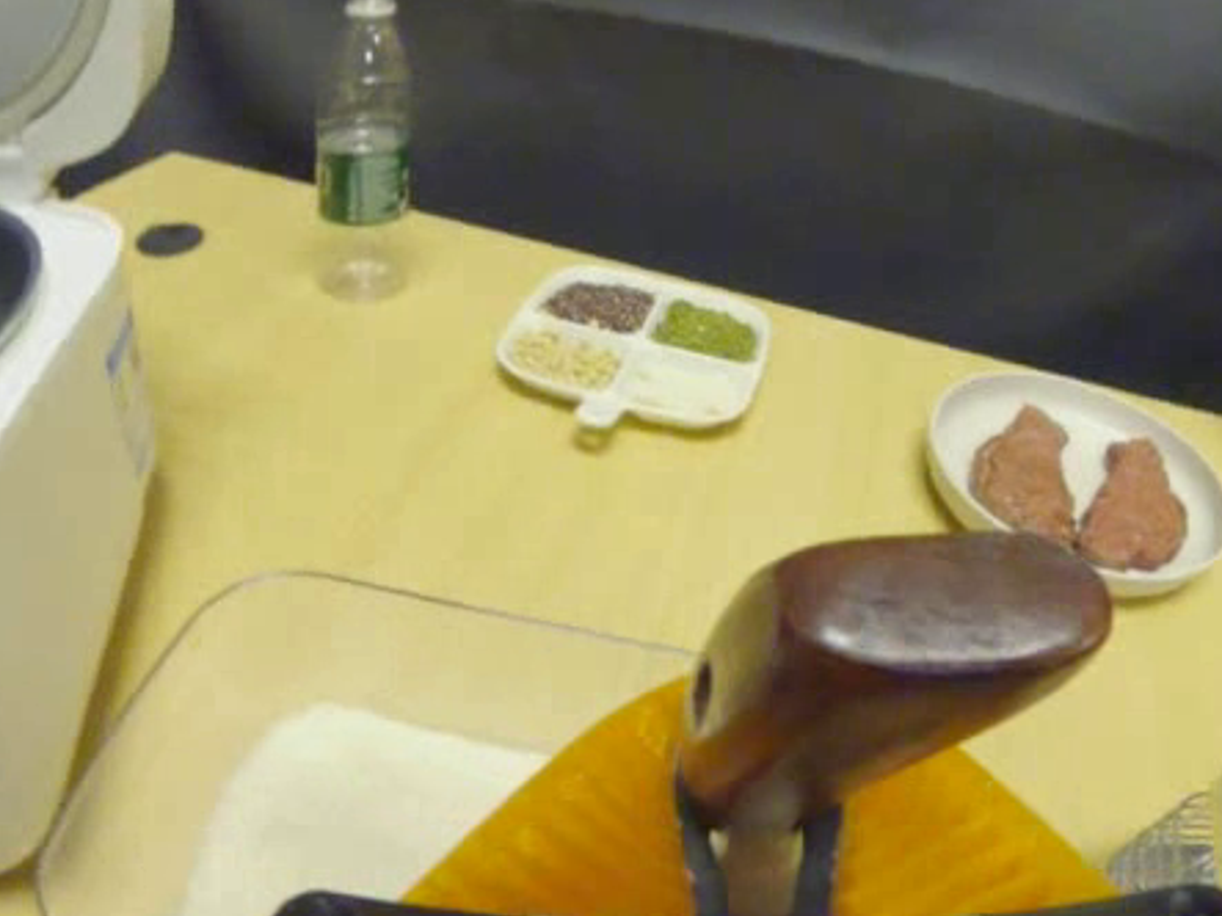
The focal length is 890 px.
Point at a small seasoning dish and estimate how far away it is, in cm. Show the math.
Pixel: (624, 340)
Edge pixels: (510, 326), (756, 387)
Apparent size = sqrt((756 - 510)^2 + (387 - 326)^2) = 253 px
Physical size ≈ 16.8 cm
Depth = focal length * physical size / apparent size = 890 * 16.8 / 253 = 59.1 cm
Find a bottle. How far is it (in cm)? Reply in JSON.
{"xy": [365, 86], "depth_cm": 49.9}
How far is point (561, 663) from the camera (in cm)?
33.0
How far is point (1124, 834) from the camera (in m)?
0.296
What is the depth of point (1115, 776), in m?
0.326
